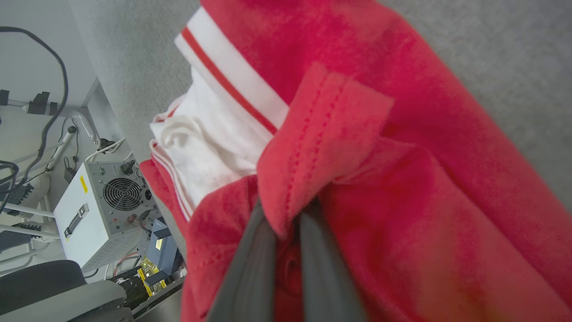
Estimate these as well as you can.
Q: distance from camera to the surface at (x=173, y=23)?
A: 14.9 centimetres
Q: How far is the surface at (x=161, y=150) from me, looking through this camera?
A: 15.4 centimetres
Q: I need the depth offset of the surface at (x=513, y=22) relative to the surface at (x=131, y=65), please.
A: -10.9 centimetres
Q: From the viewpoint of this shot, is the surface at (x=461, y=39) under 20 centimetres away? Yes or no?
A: yes
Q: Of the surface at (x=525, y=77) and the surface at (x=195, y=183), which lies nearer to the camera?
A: the surface at (x=525, y=77)
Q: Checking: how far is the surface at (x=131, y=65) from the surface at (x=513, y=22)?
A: 23.3 centimetres
